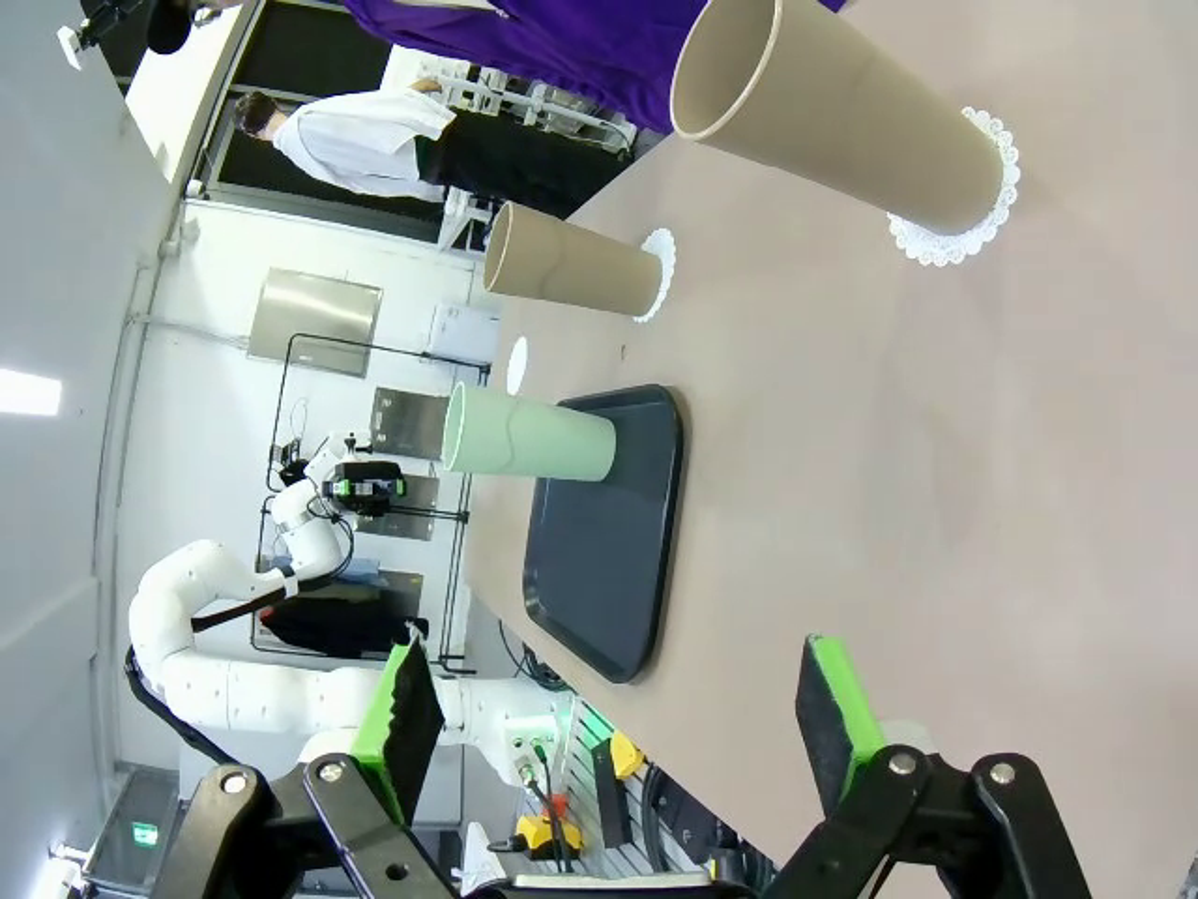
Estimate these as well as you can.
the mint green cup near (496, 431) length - 17.0 centimetres
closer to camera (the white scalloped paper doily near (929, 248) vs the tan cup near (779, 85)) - the tan cup
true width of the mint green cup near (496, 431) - 7.1 centimetres
